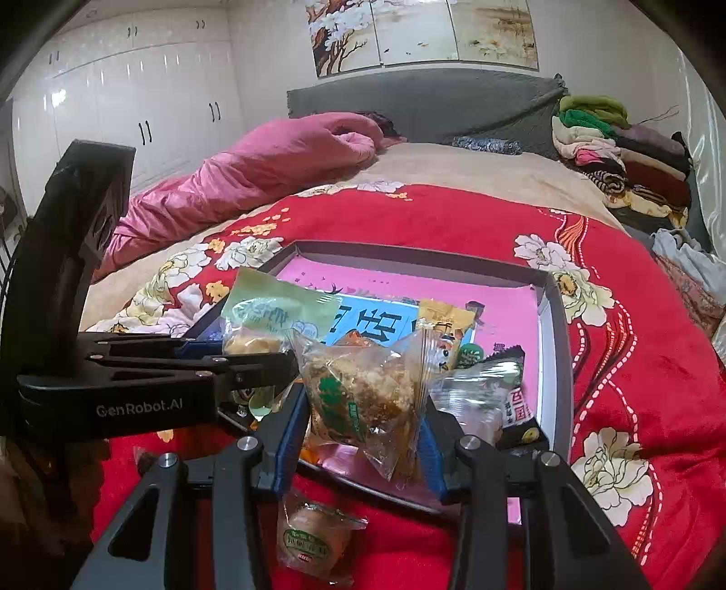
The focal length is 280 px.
The camera's distance to the small wrapped pastry at <313, 535> comes out to ten centimetres.
Given the grey headboard at <431, 105> and the pink quilt at <254, 177>, the farther one from the lens is the grey headboard.
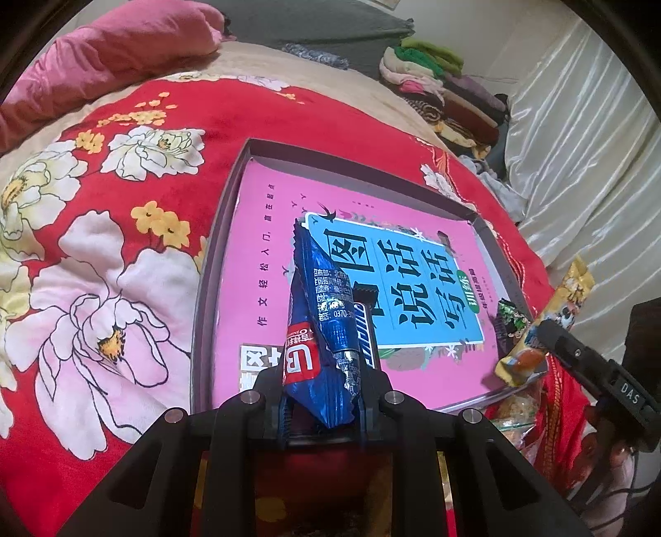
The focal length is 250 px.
The camera's distance to the point at <248, 365> comes out to twelve centimetres.
Given the point at <410, 367> and the blue snack packet at <322, 326>, the farther one from the lens is the point at <410, 367>.
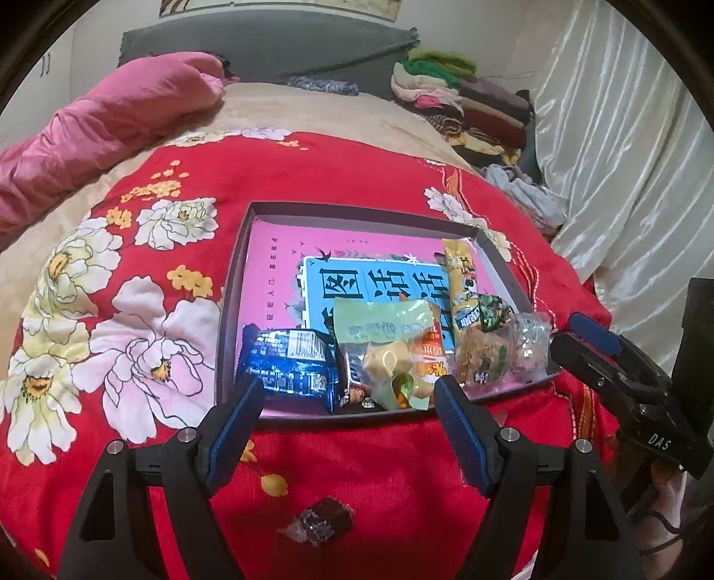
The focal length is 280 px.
The camera's distance to the blue packet at <286, 362> comes out to seventeen centimetres.
Given the small dark wrapped sweet at <321, 522> and the shallow grey box at <357, 213>, the farther one from the lens is the shallow grey box.
